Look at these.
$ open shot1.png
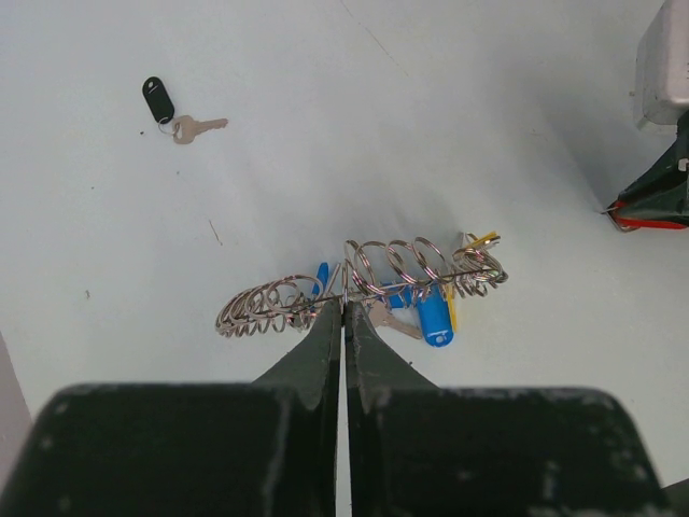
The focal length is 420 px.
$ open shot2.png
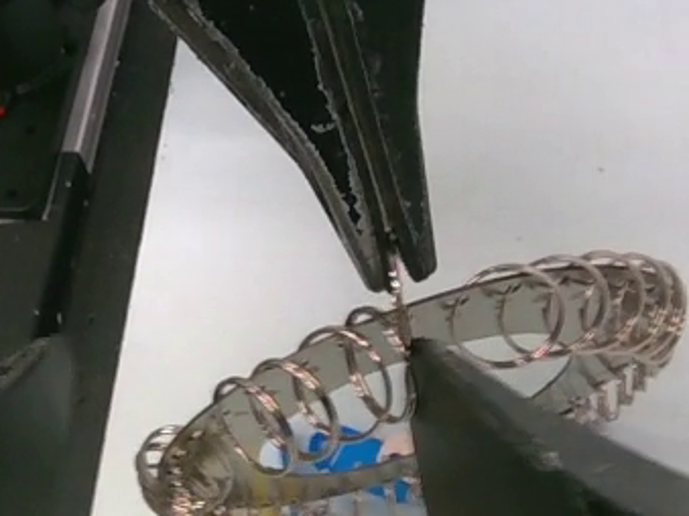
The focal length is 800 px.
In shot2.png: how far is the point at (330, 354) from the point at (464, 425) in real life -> ~5.6 cm
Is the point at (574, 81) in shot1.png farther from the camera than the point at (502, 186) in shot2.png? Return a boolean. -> false
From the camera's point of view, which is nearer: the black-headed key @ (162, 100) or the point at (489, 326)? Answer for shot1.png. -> the point at (489, 326)
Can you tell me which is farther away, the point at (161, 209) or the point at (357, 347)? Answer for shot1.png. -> the point at (161, 209)
